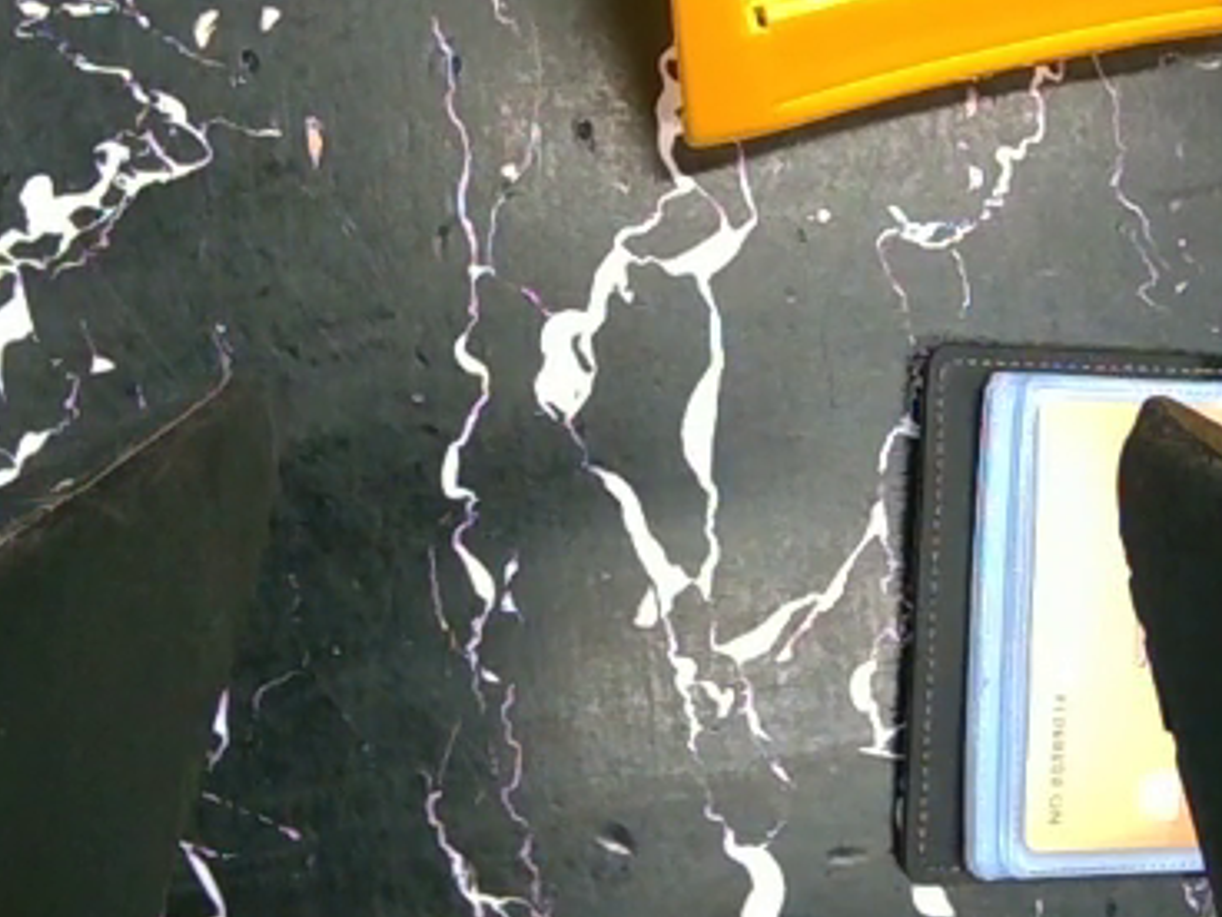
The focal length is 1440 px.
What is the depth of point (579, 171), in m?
0.277
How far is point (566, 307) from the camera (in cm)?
27.5
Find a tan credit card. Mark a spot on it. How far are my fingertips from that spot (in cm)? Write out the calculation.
Where the fingertips would meet: pixel (685, 421), depth ~ 14.9 cm
Tan credit card: pixel (1100, 775), depth ~ 27.4 cm
Forward = object depth - fingertip depth = 27.4 - 14.9 = 12.5 cm
Right of the fingertips ~ 7.7 cm
Down from the fingertips ~ 8.3 cm
Distance = sqrt(forward**2 + right**2 + down**2) = sqrt(12.5**2 + 7.7**2 + 8.3**2) = 16.9 cm
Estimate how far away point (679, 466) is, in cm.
27.7
